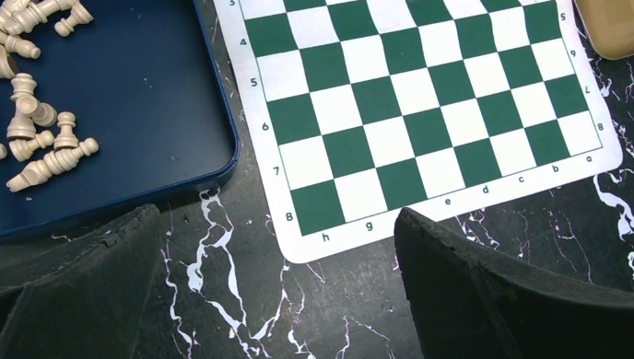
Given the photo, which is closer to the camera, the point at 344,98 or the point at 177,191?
the point at 177,191

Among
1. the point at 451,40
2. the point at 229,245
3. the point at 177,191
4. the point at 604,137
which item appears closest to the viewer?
the point at 177,191

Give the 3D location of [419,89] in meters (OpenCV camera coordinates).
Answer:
(0.089, -0.078, 0.353)

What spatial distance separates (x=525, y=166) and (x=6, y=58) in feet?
1.400

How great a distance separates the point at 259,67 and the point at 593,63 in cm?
32.4

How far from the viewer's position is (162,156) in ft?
0.965

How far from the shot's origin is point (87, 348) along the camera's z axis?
9.0cm

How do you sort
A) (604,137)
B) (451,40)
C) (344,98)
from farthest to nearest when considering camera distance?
(604,137) → (451,40) → (344,98)

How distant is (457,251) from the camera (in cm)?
10.2

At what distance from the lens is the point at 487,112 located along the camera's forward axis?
36.5 cm

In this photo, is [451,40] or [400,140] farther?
[451,40]

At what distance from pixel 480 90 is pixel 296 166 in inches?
7.22

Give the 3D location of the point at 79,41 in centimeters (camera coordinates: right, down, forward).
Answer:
(-18.4, -10.7, 29.0)

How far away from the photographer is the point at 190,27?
1.021ft

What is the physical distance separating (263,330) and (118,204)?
0.140m

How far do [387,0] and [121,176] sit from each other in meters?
0.271

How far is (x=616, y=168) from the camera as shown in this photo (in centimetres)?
39.1

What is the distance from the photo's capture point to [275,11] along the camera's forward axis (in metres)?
0.331

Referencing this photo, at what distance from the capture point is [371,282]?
322 mm

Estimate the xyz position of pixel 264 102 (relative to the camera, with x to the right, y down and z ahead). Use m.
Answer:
(-0.043, -0.062, 0.319)

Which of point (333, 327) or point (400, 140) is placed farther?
point (400, 140)

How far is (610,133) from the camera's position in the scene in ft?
1.291

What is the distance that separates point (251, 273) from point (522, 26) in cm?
33.7
